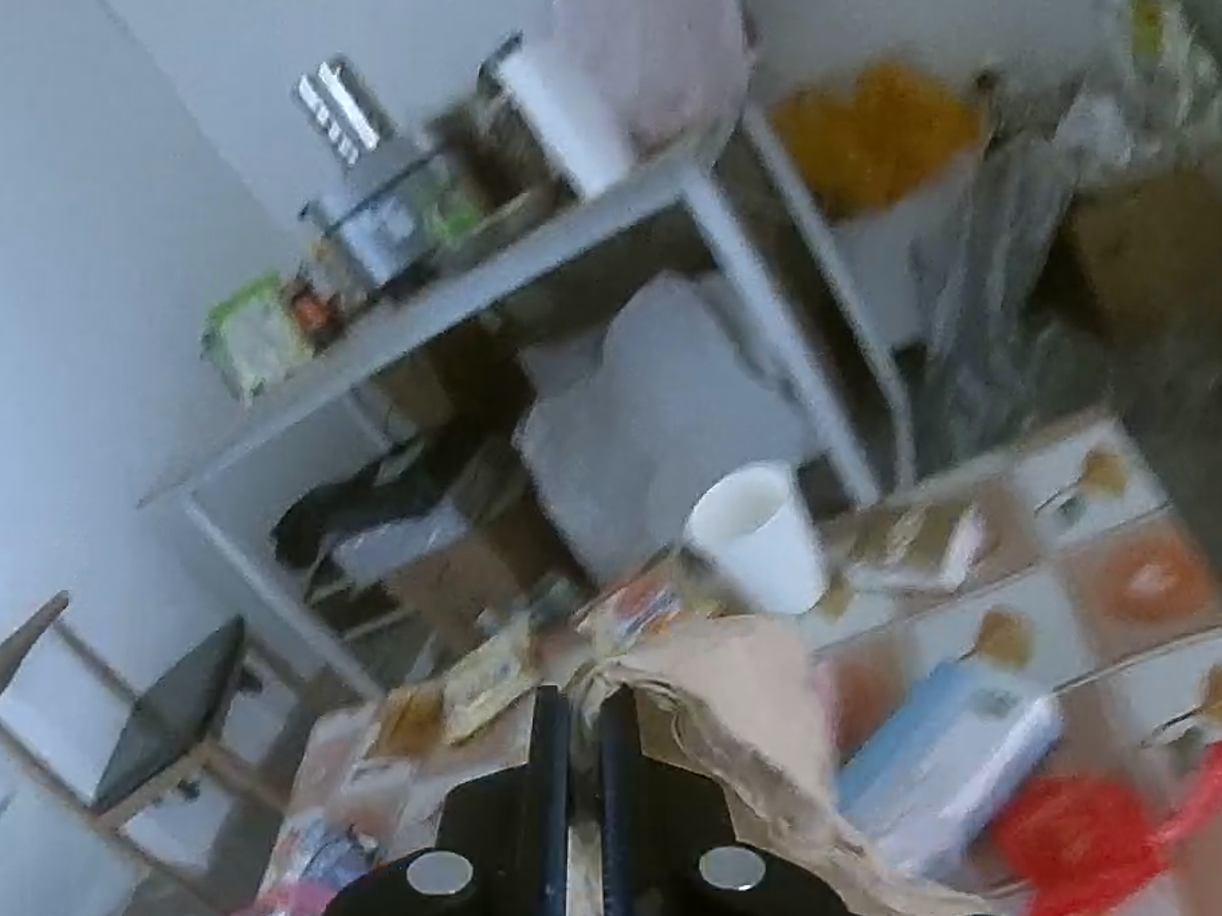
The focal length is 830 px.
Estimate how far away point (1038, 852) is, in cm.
28.2
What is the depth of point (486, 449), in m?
1.560
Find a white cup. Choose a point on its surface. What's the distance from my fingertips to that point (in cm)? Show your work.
Where the fingertips would meet: at (579, 735), depth: about 12.9 cm
White cup: at (759, 538), depth: about 49.7 cm
Ahead = object depth - fingertip depth = 49.7 - 12.9 = 36.8 cm
Right of the fingertips: about 11.3 cm
Down from the fingertips: about -1.8 cm
Distance = sqrt(ahead^2 + right^2 + down^2) = sqrt(36.8^2 + 11.3^2 + (-1.8)^2) = 38.5 cm
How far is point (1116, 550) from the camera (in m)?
0.398
